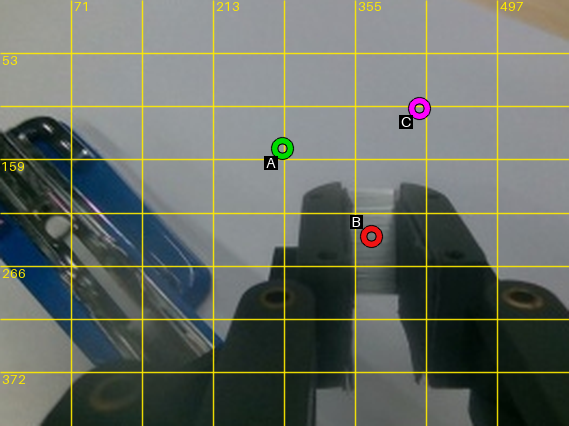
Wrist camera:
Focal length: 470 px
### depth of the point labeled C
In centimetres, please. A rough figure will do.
It's roughly 20 cm from the lens.

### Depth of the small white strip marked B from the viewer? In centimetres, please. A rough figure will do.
Around 10 cm.

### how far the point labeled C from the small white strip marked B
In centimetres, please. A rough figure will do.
Straight line: 12 cm.

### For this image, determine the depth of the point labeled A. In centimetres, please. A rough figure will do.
Around 21 cm.

